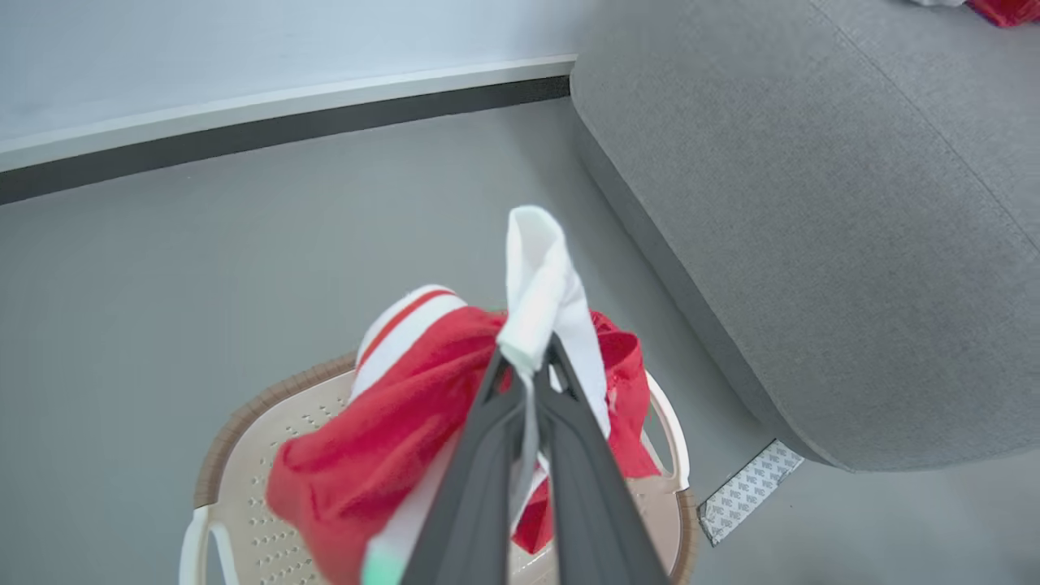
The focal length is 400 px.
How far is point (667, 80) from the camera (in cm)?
36.6
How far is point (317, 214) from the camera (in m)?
0.465
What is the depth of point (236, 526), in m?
0.228
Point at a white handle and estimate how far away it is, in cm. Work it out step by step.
Location: (677, 480)
Edge pixels: (663, 392), (680, 490)
Span in pixels = sqrt((680 - 663)**2 + (490 - 392)**2) = 99 px
Real span ~ 7.0 cm
Depth = focal length * real span / span in pixels = 400 * 7.0 / 99 = 28.3 cm
